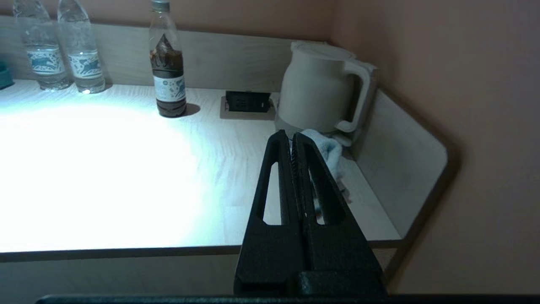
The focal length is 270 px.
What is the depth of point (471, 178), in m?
0.307
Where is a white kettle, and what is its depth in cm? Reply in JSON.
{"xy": [315, 95], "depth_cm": 49.0}
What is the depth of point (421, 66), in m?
0.382
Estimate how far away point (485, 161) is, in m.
0.290
